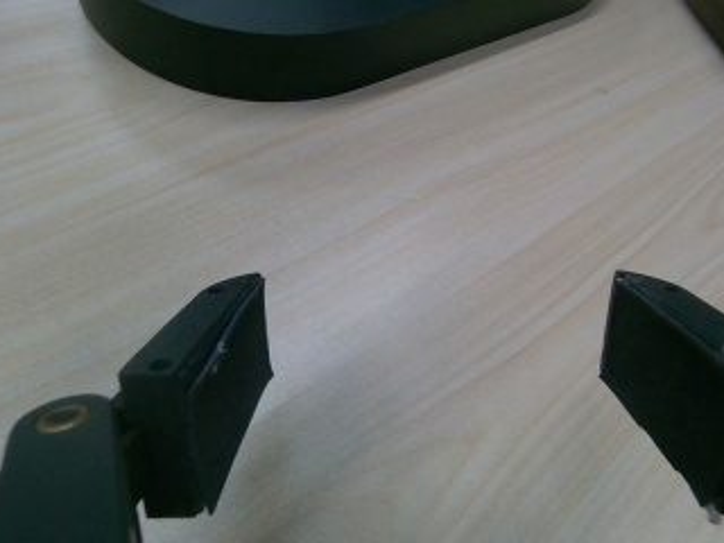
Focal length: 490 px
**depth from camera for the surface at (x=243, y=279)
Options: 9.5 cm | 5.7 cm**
9.5 cm

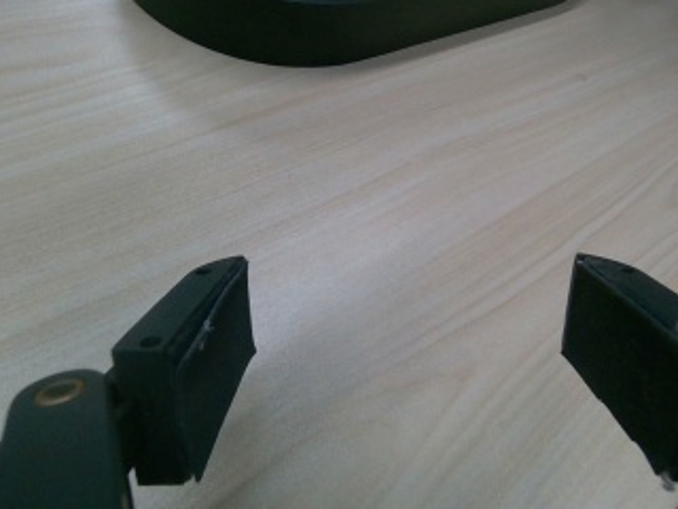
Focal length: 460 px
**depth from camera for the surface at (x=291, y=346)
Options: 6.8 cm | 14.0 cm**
14.0 cm

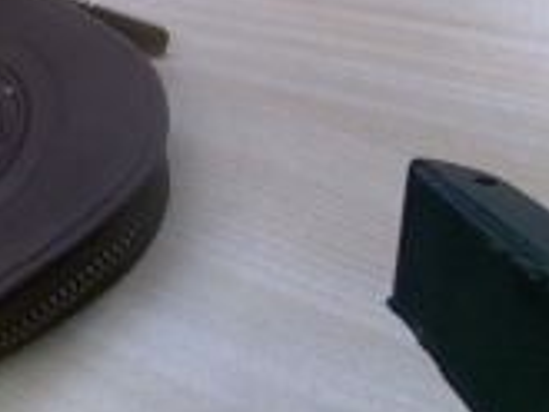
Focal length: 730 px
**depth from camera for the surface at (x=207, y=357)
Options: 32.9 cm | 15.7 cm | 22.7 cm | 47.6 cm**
15.7 cm

